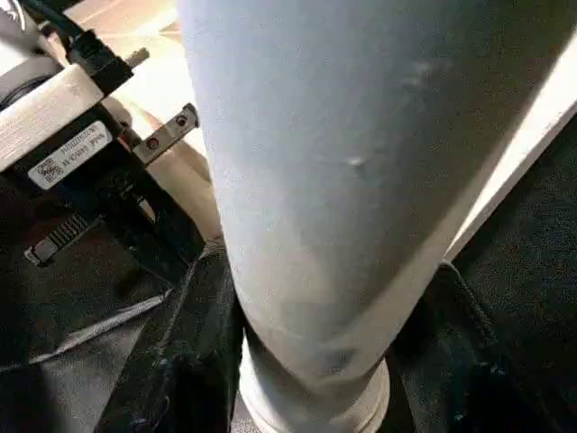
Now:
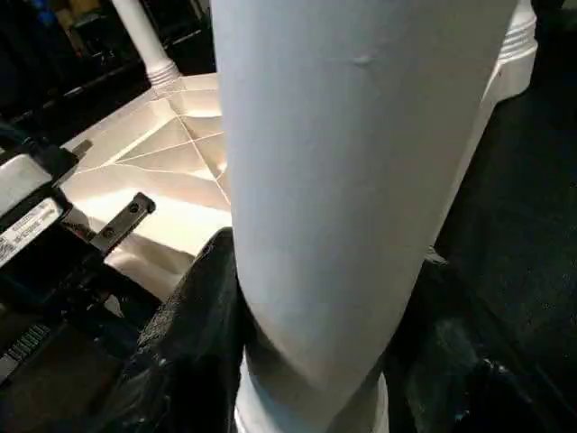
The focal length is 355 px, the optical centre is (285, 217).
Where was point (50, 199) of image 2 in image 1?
[100, 123]
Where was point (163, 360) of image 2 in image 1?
on the gripper
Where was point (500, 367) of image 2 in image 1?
on the gripper
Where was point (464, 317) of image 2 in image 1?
on the gripper
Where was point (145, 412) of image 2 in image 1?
on the gripper
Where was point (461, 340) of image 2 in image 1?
on the gripper
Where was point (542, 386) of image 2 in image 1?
on the gripper
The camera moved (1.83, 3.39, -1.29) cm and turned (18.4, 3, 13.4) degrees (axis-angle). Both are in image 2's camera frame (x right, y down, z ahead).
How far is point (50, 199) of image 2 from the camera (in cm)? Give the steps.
In image 1: (100, 123)
Lens distortion: small
With the camera's turn undone = (100, 123) rotated by (-18.4, -3, -13.4) degrees = (75, 285)
Disparity in y = 285 - 199 = 86 px
Pixels from centre = 285 - 217 = 68 px
Depth = (focal length × move down - pixels from centre × move ahead) / disparity = (355 × 3.39 - 68 × (-1.29)) / 86 = (1203.45 - (-87.72)) / 86 = 1291.17 / 86 = 15.0 cm
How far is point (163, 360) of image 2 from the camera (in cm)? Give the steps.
In image 1: it moves with the camera, so can't triangulate
Depth by eye ≈ 5.5 cm
